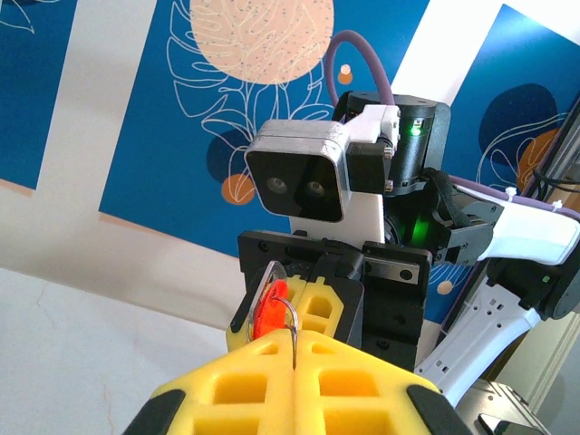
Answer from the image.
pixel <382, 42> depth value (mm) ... 621
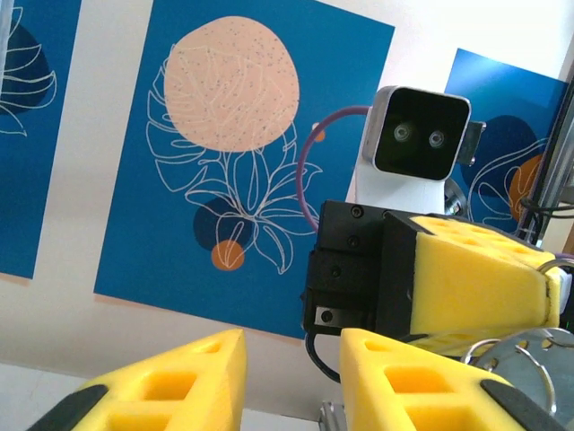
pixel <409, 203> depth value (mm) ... 186
